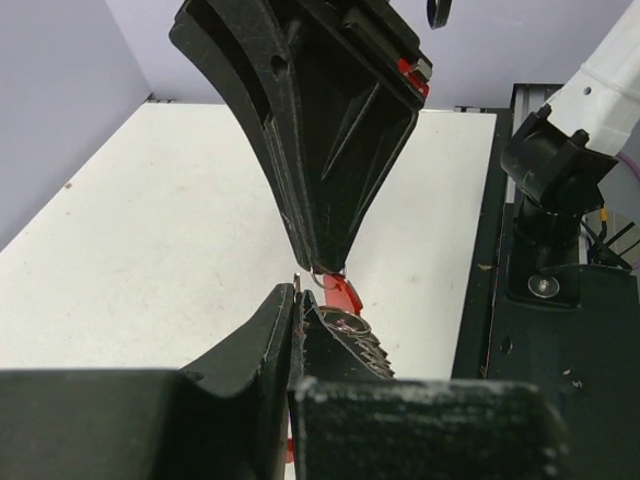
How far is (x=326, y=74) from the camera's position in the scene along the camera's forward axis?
0.162 m

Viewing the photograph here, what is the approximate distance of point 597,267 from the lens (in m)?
0.463

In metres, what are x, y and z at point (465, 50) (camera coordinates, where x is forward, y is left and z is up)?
(0.684, -0.229, 0.298)

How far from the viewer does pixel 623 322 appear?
42.5 cm

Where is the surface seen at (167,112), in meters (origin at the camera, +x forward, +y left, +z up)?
(0.877, 0.312, 0.263)

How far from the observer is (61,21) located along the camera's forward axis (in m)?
0.738

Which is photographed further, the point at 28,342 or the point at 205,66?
the point at 28,342

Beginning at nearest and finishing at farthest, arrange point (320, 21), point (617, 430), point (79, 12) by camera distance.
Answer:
point (320, 21) < point (617, 430) < point (79, 12)

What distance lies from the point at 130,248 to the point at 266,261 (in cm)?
22.1

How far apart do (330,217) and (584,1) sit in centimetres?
63.1

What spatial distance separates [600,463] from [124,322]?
0.521 m

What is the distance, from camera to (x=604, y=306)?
1.440ft

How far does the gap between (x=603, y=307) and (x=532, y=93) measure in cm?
39.2

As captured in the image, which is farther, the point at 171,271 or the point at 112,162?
the point at 112,162

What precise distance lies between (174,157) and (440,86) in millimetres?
479

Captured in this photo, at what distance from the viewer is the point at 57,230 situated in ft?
2.257

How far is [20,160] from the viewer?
70.2 centimetres

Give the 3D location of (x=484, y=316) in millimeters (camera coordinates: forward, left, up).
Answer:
(465, -176, -82)

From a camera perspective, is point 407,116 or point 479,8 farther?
point 479,8

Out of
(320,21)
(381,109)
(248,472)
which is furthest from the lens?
(381,109)

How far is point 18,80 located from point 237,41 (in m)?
0.723

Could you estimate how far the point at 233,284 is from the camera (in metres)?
0.545

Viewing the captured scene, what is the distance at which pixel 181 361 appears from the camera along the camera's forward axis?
486 millimetres
